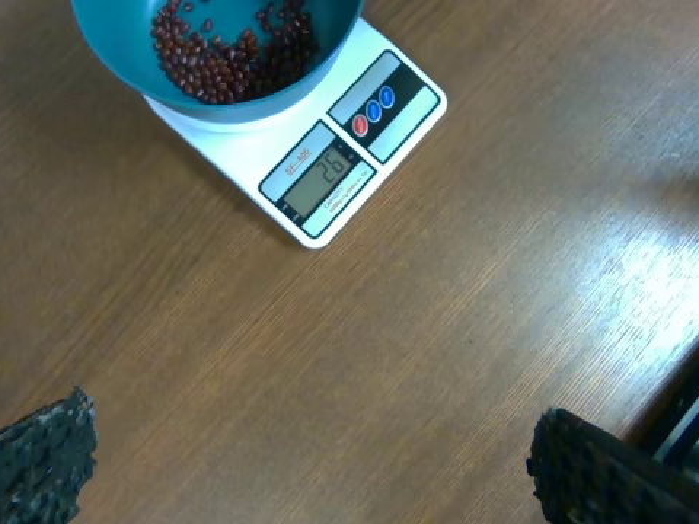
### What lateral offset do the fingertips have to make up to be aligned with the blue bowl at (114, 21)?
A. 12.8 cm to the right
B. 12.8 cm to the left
B

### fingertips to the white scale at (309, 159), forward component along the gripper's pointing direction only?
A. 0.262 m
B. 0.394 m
A

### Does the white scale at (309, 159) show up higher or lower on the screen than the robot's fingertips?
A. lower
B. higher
B

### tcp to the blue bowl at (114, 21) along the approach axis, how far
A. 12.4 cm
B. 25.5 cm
B

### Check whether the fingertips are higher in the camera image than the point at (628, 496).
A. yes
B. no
A

